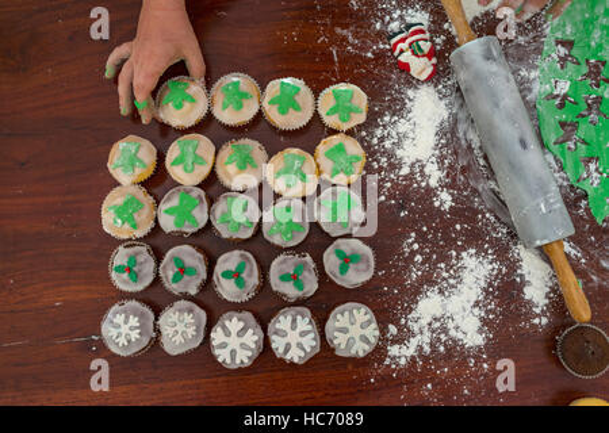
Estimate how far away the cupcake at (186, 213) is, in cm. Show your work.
Edges: (157, 210), (208, 210)
Physical size: about 6.0 cm
Size in the image = 208 - 157 = 51 px
Focal length: about 520 px
Distance = focal length * physical size / size in the image = 520 * 6.0 / 51 = 61.2 cm
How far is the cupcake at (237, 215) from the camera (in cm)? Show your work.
Edges: (209, 217), (259, 217)
Physical size: about 5.9 cm
Size in the image = 259 - 209 = 50 px
Distance = focal length * physical size / size in the image = 520 * 5.9 / 50 = 61.4 cm
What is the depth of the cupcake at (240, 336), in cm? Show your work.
Edges: (236, 311), (236, 369)
Physical size: about 6.6 cm
Size in the image = 369 - 311 = 58 px
Distance = focal length * physical size / size in the image = 520 * 6.6 / 58 = 59.2 cm
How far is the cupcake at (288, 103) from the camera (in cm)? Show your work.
Edges: (261, 103), (315, 103)
Physical size: about 6.4 cm
Size in the image = 315 - 261 = 54 px
Distance = focal length * physical size / size in the image = 520 * 6.4 / 54 = 61.6 cm
